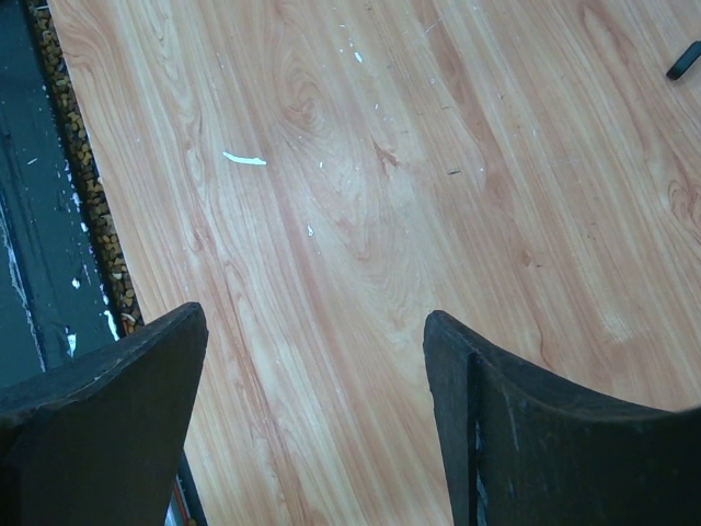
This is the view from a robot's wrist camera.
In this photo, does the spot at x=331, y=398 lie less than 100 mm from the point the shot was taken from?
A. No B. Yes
A
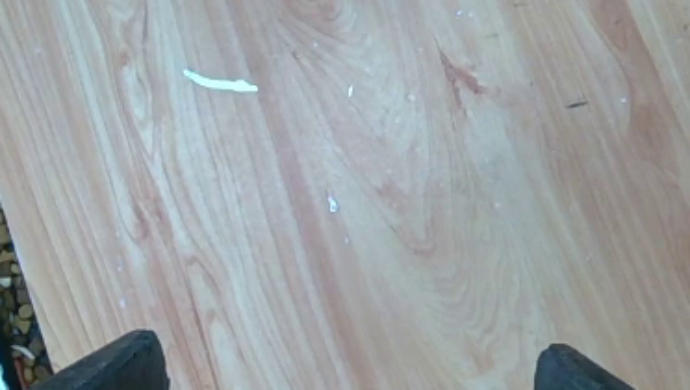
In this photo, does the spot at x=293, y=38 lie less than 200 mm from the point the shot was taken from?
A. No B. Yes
A
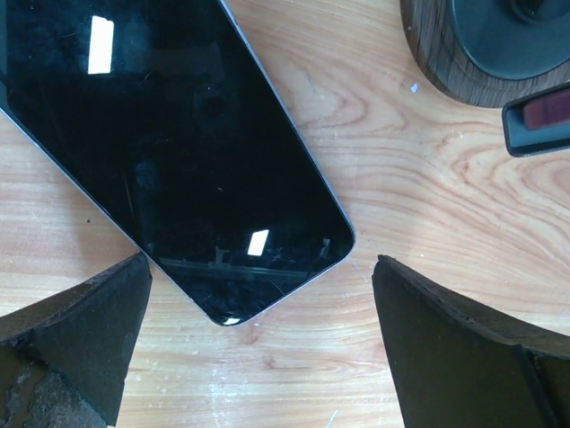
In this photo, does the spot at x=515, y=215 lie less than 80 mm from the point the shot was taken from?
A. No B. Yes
A
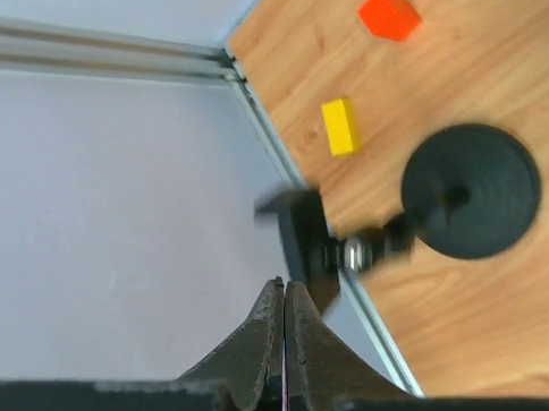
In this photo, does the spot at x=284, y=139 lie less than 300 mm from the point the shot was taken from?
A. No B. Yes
A
